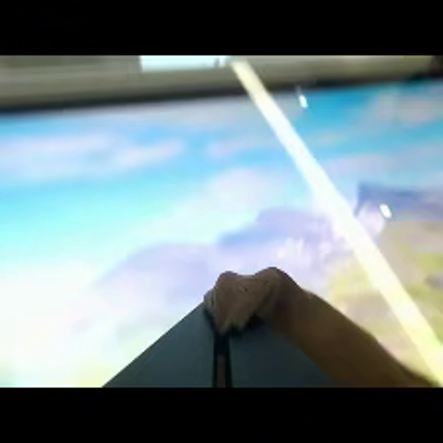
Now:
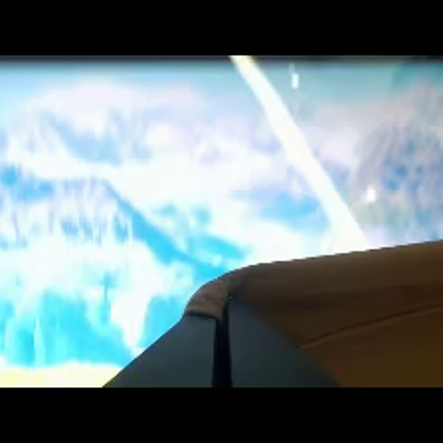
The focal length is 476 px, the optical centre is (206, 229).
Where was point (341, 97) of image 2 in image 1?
[329, 129]
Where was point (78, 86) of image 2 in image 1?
[65, 138]
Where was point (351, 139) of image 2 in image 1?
[341, 171]
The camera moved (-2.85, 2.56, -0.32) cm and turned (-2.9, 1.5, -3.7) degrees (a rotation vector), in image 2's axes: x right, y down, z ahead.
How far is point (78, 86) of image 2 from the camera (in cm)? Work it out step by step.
In image 1: (65, 138)
Lens distortion: small
With the camera's turn undone = (65, 138) rotated by (2.9, -1.5, 3.7) degrees = (57, 102)
Shift in x = 57 - 78 = -21 px
Pixels from centre = 57 - 206 = -149 px
Depth = (focal length × move right - pixels from centre × move ahead) / shift = (476 × (-2.85) - (-149) × (-0.32)) / (-21) = (-1356.6 - 47.68) / (-21) = -1404.28 / (-21) = 66.9 cm
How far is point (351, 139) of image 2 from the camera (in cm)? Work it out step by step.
In image 1: (341, 171)
Lens distortion: small
With the camera's turn undone = (341, 171) rotated by (2.9, -1.5, 3.7) degrees = (333, 155)
Shift in x = 333 - 351 = -18 px
Pixels from centre = 333 - 206 = 127 px
Depth = (focal length × move right - pixels from centre × move ahead) / shift = (476 × (-2.85) - 127 × (-0.32)) / (-18) = (-1356.6 - (-40.64)) / (-18) = -1315.96 / (-18) = 73.1 cm
